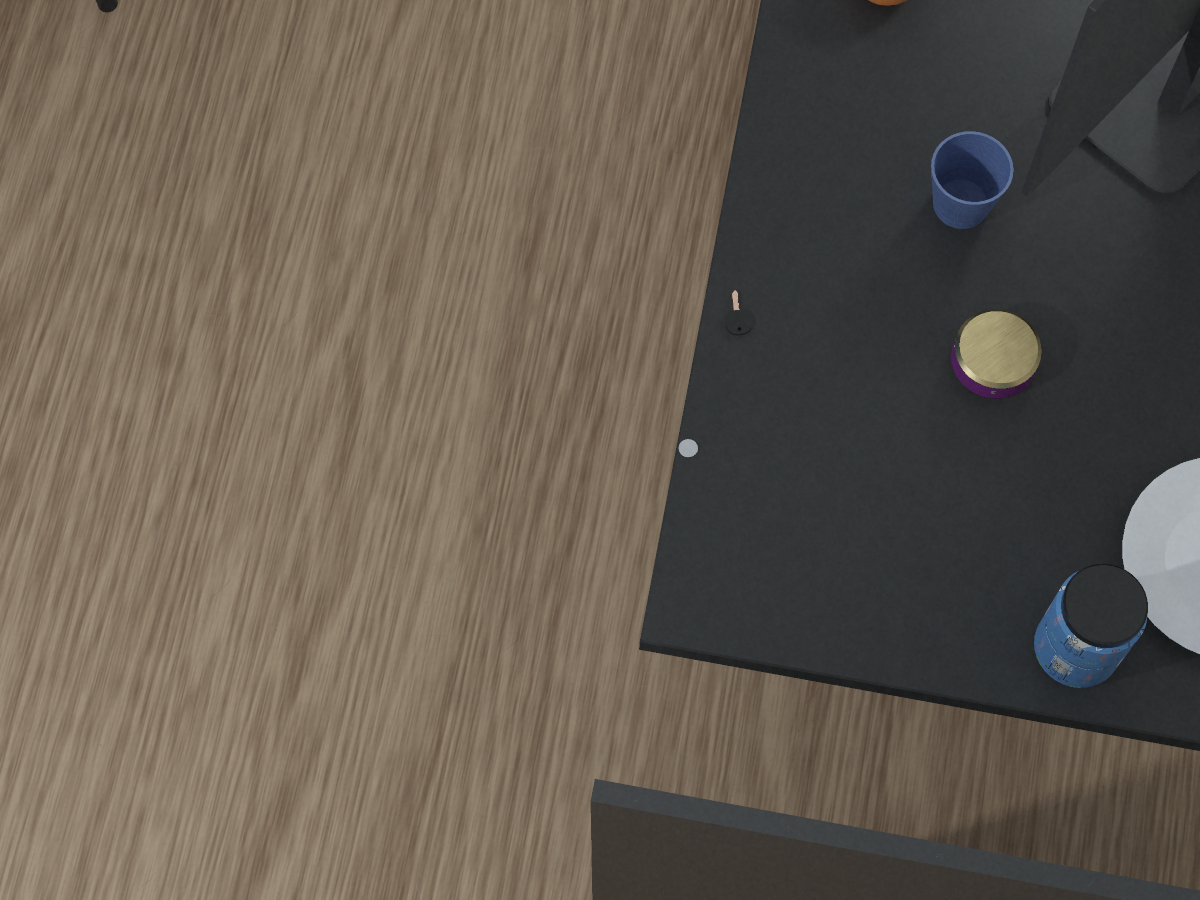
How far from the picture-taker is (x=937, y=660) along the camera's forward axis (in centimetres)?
227.1

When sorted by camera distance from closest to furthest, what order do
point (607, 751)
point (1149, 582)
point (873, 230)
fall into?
point (1149, 582)
point (873, 230)
point (607, 751)

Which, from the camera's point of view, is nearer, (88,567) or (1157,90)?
(1157,90)

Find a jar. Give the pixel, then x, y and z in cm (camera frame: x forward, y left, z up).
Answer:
[1091, 625], at (213.5, -43.9, -15.7)

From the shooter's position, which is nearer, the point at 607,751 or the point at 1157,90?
the point at 1157,90

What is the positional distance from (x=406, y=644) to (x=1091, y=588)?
1.10 metres

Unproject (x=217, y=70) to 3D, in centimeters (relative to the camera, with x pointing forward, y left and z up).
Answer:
(329.4, 52.7, 52.3)

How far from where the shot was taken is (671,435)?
3.10 m

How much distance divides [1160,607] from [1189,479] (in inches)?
5.31

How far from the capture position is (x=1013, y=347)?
2347 mm

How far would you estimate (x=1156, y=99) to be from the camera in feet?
8.12

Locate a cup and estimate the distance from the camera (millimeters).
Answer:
(969, 178), 2443 millimeters

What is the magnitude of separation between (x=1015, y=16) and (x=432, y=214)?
971 millimetres

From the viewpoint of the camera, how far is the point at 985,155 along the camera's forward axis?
2403 millimetres

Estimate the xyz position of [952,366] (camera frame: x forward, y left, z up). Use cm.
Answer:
(237.4, -35.0, 8.3)

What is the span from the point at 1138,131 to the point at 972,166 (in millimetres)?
184

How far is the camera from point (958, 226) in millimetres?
2425

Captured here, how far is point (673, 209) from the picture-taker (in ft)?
10.56

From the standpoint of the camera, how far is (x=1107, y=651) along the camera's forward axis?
2.15 m
